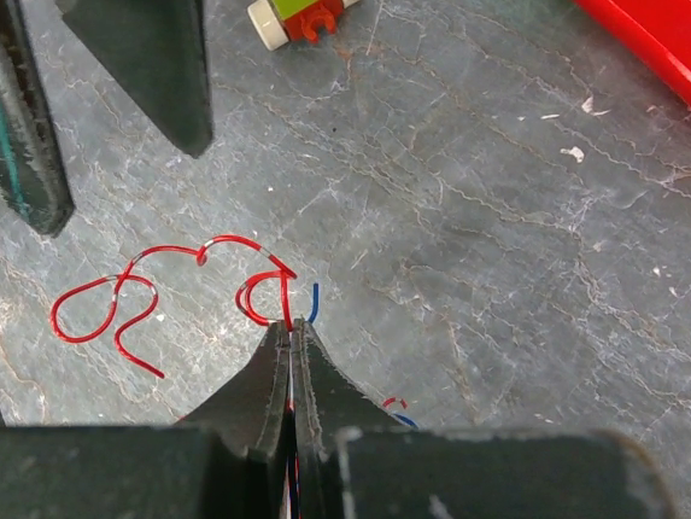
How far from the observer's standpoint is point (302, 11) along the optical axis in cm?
27.7

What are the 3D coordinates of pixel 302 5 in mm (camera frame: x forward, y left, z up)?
(274, 23, 133)

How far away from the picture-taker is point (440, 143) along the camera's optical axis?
27.7cm

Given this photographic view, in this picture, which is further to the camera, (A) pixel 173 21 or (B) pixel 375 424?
(A) pixel 173 21

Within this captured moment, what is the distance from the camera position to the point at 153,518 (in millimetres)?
29

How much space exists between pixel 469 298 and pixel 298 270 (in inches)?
3.49

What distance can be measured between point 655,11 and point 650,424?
172mm

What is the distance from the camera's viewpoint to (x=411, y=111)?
0.284 m

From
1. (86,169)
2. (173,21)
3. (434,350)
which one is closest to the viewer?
(173,21)

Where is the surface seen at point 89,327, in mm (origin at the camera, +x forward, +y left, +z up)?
(301, 155, -41)

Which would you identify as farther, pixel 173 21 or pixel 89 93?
pixel 89 93

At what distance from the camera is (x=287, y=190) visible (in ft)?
0.953

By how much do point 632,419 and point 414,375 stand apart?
0.308 ft

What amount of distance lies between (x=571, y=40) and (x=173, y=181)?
0.228 m

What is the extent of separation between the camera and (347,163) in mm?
286

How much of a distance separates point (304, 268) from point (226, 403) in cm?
19.5

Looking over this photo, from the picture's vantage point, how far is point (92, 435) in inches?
1.25

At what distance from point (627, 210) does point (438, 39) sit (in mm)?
130

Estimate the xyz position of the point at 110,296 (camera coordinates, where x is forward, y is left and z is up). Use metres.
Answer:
(0.302, 0.142, -0.022)

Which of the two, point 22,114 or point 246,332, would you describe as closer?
point 22,114

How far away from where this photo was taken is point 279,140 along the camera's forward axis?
11.73 inches

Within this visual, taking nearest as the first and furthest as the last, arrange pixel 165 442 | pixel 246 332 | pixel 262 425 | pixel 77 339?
pixel 165 442, pixel 262 425, pixel 246 332, pixel 77 339

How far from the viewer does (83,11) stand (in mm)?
177
